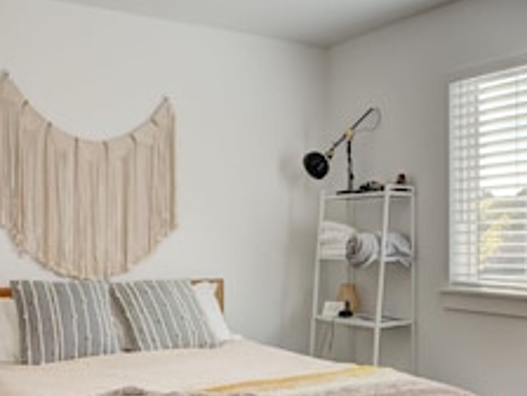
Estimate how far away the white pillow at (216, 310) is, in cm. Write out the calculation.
Edges: (201, 281), (229, 341)
Actual span ≈ 37.5 cm
Apparent span = sqrt((229 - 201)^2 + (341 - 281)^2) = 66 px
Focal length ≈ 700 px
Distance from the camera = focal length * actual span / apparent span = 700 * 37.5 / 66 = 397.7 cm
